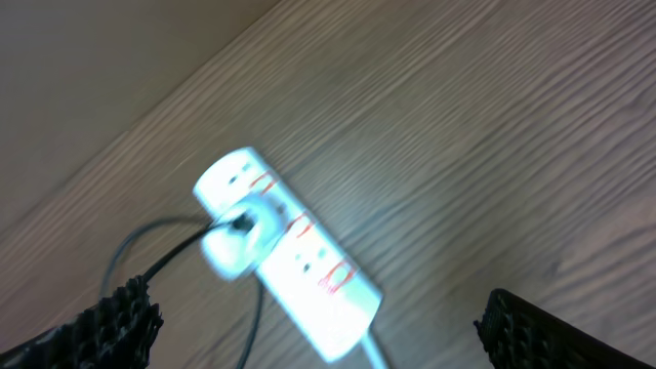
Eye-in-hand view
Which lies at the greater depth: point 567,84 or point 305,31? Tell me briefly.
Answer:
Point 305,31 is further away.
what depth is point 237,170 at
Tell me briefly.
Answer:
The depth is 322 millimetres.
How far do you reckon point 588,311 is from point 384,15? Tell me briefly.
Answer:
About 323 millimetres, straight-line.
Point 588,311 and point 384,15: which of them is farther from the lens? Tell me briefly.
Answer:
Looks like point 384,15.
